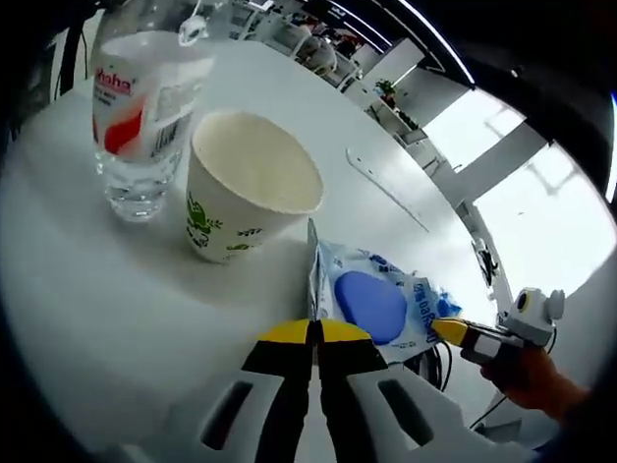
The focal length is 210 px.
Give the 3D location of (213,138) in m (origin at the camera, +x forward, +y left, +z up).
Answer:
(0.095, 0.051, 0.050)

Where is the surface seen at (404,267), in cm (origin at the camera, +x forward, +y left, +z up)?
(29.1, -14.7, -5.6)

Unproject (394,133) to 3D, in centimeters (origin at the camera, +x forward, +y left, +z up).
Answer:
(276.7, -132.8, 152.9)

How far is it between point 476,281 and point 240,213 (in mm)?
983

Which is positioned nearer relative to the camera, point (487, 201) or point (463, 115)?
point (487, 201)

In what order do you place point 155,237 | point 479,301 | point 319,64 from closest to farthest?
1. point 155,237
2. point 479,301
3. point 319,64

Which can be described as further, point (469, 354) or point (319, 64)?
point (319, 64)

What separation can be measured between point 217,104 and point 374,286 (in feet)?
0.97

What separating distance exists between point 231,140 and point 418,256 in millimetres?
360

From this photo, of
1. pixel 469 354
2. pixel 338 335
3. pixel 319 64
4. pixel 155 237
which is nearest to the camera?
pixel 338 335

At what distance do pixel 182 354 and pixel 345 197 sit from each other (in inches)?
10.34

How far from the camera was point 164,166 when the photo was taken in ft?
0.29

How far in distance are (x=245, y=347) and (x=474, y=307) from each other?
2.364ft

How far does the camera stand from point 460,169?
253.9cm

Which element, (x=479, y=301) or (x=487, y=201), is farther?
(x=487, y=201)

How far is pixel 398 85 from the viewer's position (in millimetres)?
4681

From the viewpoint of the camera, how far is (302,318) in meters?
0.15

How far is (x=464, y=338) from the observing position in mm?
160

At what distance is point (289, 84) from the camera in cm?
41.8

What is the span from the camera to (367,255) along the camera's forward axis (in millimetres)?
225

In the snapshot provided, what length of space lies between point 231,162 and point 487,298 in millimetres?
1283

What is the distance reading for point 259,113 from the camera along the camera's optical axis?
0.27 m

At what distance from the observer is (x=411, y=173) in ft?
2.22
